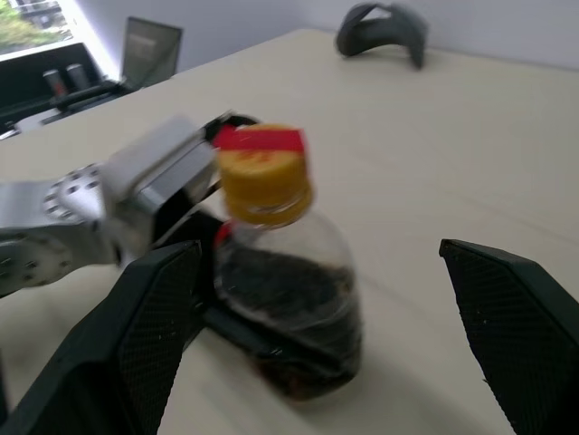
what is distance of the drink at 290,298 to the camera
1: 12.7 inches
2: 8.4 inches
3: 5.5 inches
4: 19.3 inches
3: 5.5 inches
Camera distance of the point at 276,265?
1: 3.3 inches
2: 5.3 inches
2: 5.3 inches
Not the pixel distance, the real one: how far is the point at 235,299 from the point at 281,194?
1: 2.2 inches
2: 1.1 inches
3: 4.5 inches
1: 2.2 inches
Which of the point at 235,299 and the point at 261,217 is at the greater distance from the camera?
1: the point at 261,217
2: the point at 235,299
2: the point at 235,299
how far away is the point at 344,310 from the camera in this shot
1: 8.8 inches
2: 5.9 inches
2: 5.9 inches
Based on this photo, what's the distance between the point at 344,310 and the drink at 290,298?
1: 1.0 inches
2: 2.1 inches
3: 0.5 inches
1: 1.0 inches
Distance from the point at 276,265 to the point at 261,217?
1: 0.2 inches
2: 1.0 inches
3: 2.0 inches
4: 0.5 inches
2: 1.0 inches
The point at 281,194 vs the point at 164,153: is the first one farther from the camera?
1: Yes
2: No
2: No
